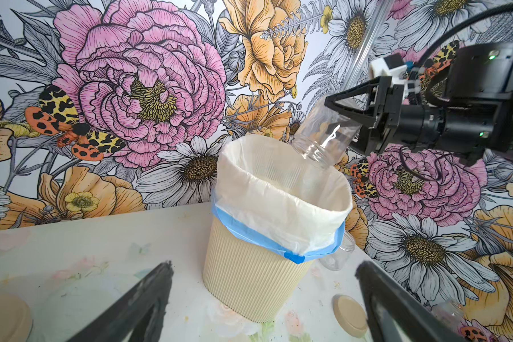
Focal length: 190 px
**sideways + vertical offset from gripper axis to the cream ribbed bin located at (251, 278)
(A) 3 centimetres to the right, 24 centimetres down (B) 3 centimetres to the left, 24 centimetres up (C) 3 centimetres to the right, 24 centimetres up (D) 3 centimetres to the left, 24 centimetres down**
D

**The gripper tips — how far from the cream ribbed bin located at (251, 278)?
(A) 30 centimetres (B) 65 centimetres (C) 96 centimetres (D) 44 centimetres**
A

